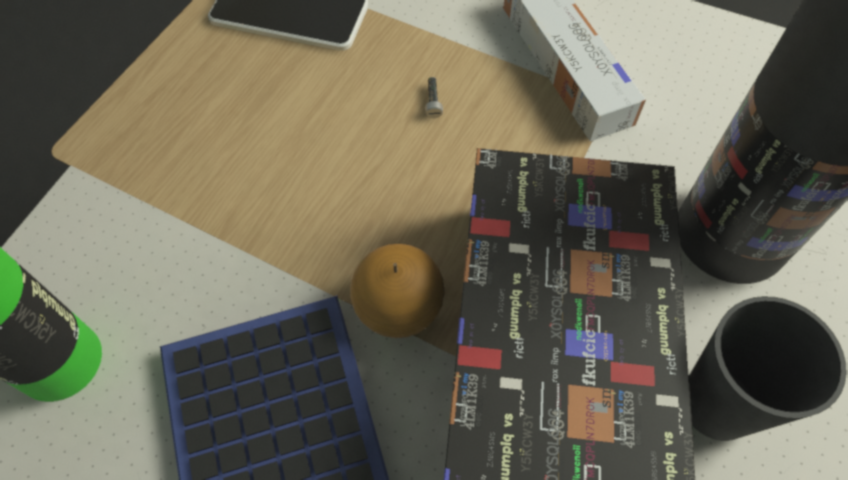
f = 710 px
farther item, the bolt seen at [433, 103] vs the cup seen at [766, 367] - the bolt
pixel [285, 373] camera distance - 19 inches
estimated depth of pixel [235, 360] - 19 inches
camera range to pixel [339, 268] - 22 inches
